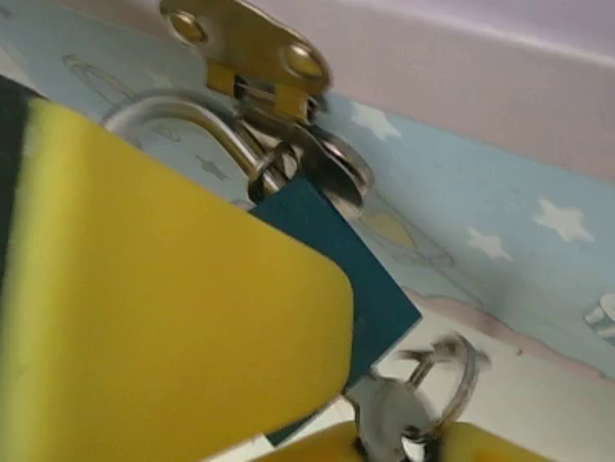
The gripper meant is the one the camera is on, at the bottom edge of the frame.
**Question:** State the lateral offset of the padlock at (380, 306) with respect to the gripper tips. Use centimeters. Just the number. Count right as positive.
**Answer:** -0.4

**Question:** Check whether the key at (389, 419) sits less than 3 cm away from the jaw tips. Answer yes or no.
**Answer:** Yes

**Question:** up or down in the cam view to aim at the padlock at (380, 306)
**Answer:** up

